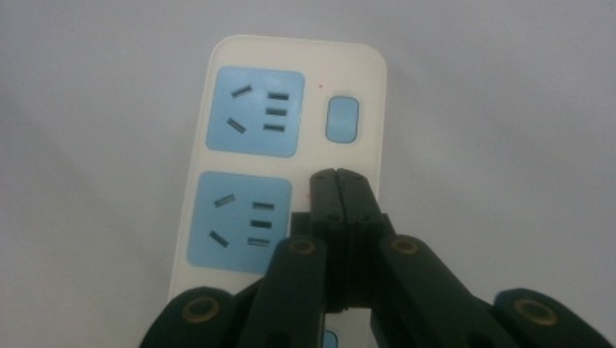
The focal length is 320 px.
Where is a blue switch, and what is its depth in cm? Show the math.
Pixel: (342, 119)
Edges: (342, 96), (342, 142)
Size in pixels = 142 - 96 = 46 px
Physical size ≈ 1.8 cm
Distance from the camera = focal length * physical size / size in pixels = 320 * 1.8 / 46 = 12.5 cm
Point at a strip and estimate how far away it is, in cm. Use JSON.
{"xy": [240, 181], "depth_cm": 11.5}
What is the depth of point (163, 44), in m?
0.16
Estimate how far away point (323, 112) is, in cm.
11.9
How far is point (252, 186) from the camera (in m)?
0.12
